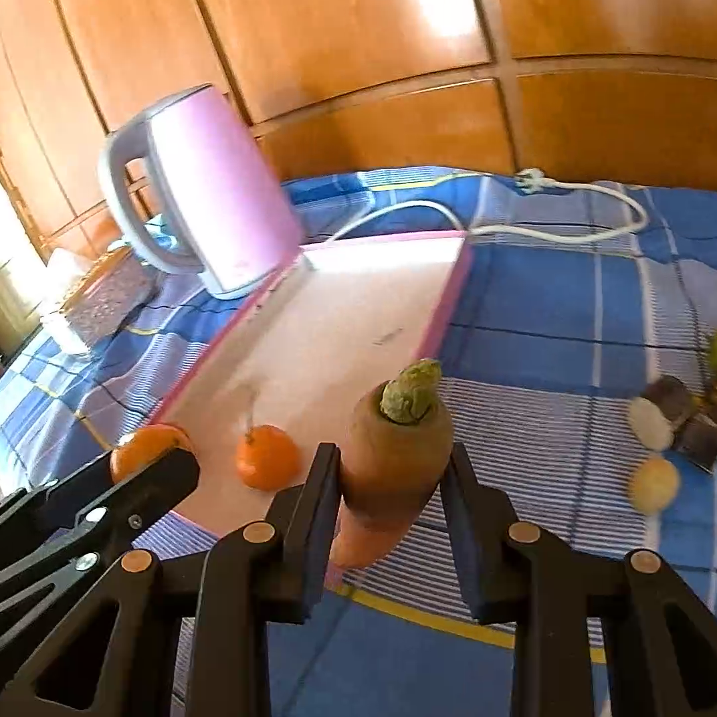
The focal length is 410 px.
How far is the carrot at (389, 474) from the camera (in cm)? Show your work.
Actual span ≈ 2.7 cm
Edges: (340, 470), (440, 479)
Span in pixels = √((440 − 340)² + (479 − 470)²) = 100 px
Depth = focal length × actual span ÷ span in pixels = 410 × 2.7 ÷ 100 = 11.1 cm
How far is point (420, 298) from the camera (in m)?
0.338
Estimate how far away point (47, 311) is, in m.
0.452
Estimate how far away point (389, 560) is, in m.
0.184
